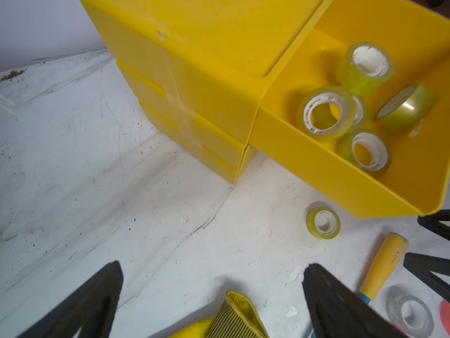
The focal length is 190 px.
the yellow roll at pixel (323, 224) lateral side vs the fingertips ... right
forward end effector travel left to the yellow-green roll at pixel (364, 139) (mm) ... 116
hand lateral shift for the yellow-green roll at pixel (364, 139) (mm; use signs: + is left) ... -147
camera-to-yellow roll at pixel (323, 224) distance (mm) ... 315
